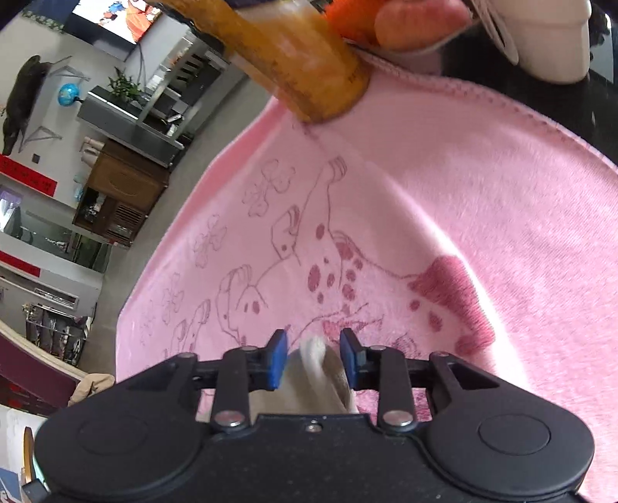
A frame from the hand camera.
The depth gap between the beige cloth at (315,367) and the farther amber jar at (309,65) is 4.0 centimetres.
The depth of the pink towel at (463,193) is 13.4 centimetres.
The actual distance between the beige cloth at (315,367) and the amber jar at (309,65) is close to 21.2 centimetres.
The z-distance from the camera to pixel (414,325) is 13.4 centimetres.
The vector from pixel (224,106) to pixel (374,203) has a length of 199.0 centimetres.
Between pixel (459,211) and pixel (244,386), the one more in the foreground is pixel (244,386).
